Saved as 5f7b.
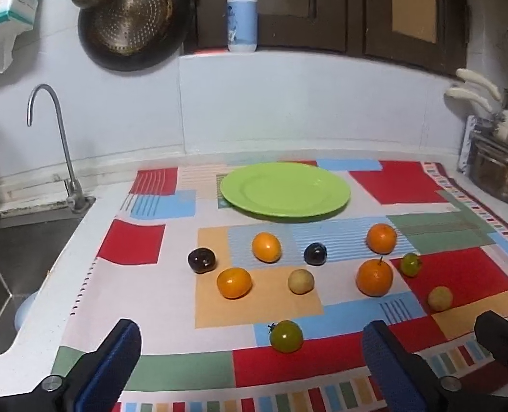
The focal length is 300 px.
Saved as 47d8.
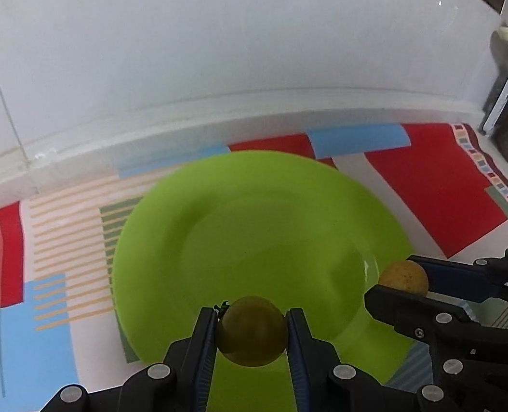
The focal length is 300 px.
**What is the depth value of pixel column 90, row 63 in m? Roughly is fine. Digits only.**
0.19

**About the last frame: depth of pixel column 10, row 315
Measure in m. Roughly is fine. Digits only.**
0.16

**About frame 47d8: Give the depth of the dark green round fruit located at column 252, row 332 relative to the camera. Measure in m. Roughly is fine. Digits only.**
0.10

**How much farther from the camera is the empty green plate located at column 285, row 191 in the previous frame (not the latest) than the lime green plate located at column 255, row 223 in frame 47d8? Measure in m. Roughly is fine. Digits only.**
0.29

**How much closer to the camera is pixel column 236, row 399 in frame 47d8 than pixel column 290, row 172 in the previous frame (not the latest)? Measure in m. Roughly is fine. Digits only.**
0.45

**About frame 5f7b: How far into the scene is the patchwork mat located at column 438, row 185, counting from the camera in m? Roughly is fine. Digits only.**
0.59

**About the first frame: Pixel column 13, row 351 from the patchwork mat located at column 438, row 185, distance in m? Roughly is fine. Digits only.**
0.81

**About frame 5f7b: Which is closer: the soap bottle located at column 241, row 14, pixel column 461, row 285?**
pixel column 461, row 285

